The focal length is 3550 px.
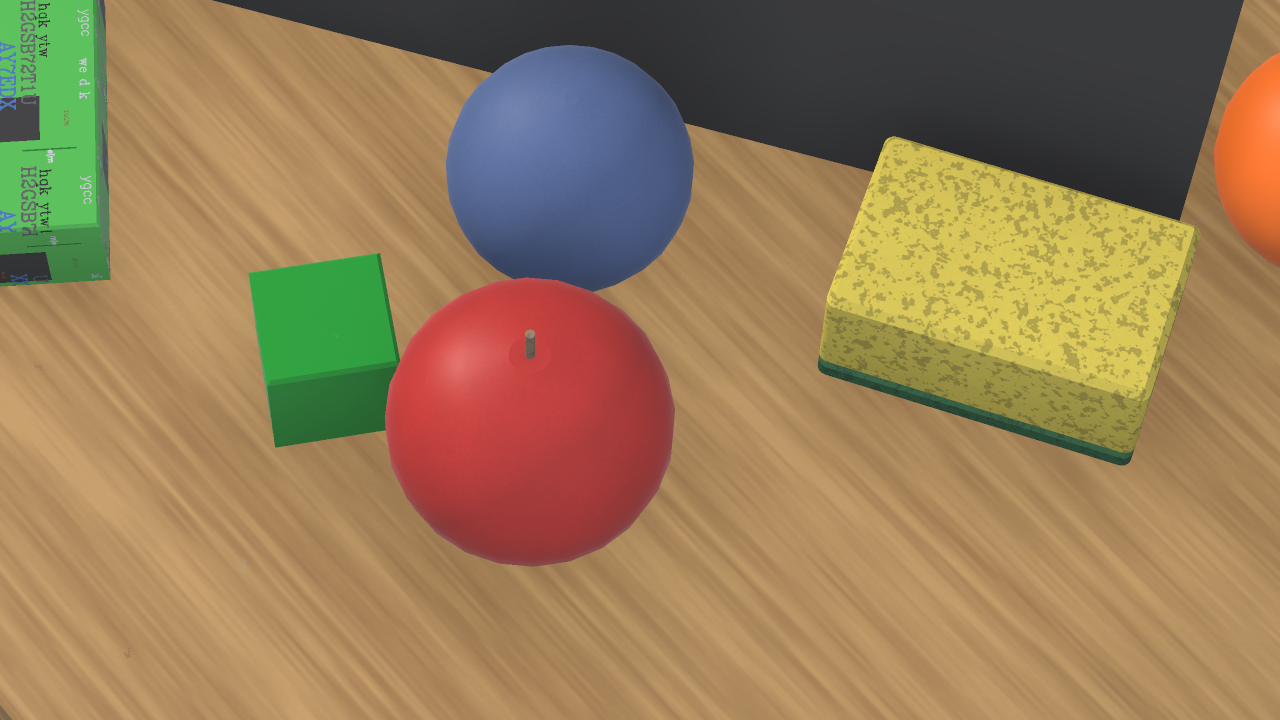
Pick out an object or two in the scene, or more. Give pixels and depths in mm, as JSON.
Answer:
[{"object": "cube", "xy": [325, 347], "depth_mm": 924}]

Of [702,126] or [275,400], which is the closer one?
[275,400]

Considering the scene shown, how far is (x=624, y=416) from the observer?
0.888m

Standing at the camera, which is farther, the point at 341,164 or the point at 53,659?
the point at 341,164

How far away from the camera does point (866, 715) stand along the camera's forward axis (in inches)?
35.98

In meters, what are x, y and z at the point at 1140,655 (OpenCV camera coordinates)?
(0.130, 0.077, 0.925)

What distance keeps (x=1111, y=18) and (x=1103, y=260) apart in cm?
6.9

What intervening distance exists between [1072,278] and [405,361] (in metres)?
0.178

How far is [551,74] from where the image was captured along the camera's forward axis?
933 mm

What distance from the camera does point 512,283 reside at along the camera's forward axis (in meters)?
0.908

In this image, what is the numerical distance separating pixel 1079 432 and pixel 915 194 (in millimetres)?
77

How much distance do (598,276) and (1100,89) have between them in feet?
0.463

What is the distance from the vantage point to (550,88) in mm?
930

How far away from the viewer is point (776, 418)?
95.7cm

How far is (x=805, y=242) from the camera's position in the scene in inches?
38.81

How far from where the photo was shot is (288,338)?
0.925 m

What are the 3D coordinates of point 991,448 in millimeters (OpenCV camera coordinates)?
(94, 24, 954)
